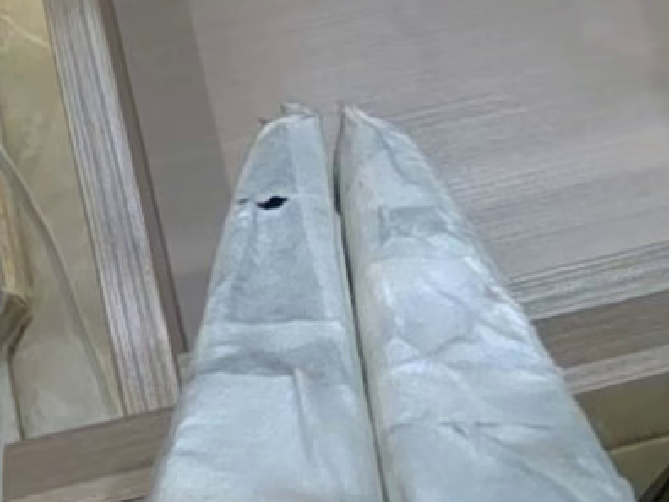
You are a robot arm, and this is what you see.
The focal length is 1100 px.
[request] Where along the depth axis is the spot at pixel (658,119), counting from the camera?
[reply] 0.474 m
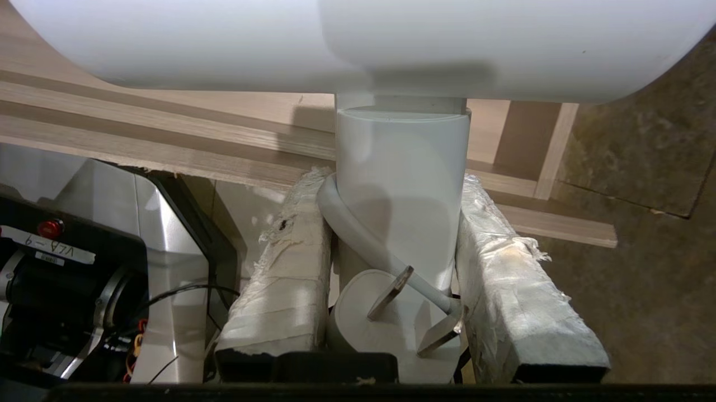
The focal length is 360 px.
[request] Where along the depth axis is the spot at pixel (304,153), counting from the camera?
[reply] 0.370 m
